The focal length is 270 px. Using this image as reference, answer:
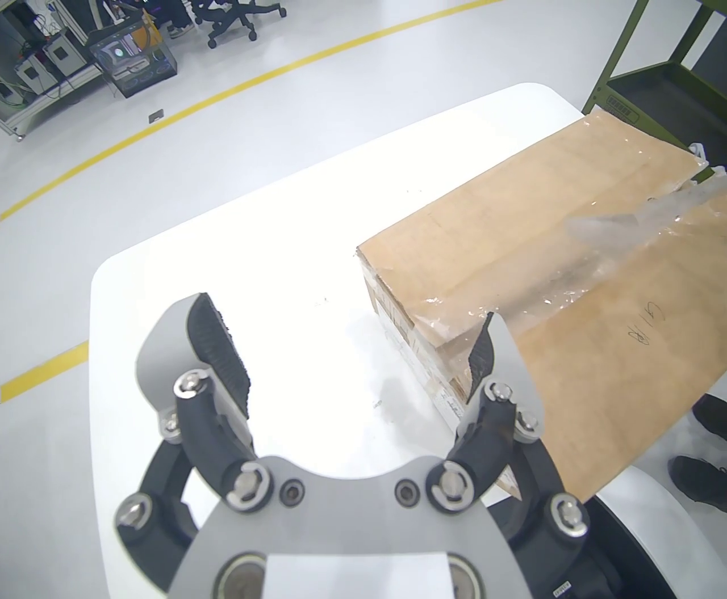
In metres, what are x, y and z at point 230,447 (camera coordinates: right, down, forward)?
(-0.031, 0.037, 0.066)

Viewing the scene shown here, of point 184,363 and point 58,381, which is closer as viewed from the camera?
point 184,363

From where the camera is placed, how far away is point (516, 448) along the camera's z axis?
0.267 feet

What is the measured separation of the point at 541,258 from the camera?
21.6cm

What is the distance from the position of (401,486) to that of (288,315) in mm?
371

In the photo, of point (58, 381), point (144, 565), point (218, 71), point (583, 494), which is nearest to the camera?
point (144, 565)

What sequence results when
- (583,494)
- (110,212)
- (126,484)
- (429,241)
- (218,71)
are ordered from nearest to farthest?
(583,494)
(429,241)
(126,484)
(110,212)
(218,71)

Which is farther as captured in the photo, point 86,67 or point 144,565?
point 86,67

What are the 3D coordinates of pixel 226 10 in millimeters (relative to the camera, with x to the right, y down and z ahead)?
(-1002, -2301, 1939)

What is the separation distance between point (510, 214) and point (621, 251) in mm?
91

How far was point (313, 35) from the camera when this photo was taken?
186.6 cm

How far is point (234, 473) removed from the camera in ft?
0.204

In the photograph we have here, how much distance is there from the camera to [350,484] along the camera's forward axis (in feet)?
0.197

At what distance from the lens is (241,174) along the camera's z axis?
4.648 feet

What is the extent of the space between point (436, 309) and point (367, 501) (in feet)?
0.569

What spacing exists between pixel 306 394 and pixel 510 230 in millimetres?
305

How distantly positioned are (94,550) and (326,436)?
1277mm

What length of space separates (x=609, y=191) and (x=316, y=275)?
35.8cm

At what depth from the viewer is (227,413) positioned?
79 millimetres

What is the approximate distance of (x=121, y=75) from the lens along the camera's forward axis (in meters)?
1.822

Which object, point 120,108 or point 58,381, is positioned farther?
point 120,108

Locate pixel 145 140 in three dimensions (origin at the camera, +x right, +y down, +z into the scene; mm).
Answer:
(-1360, -1054, 1673)

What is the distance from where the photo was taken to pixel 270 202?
0.504 metres
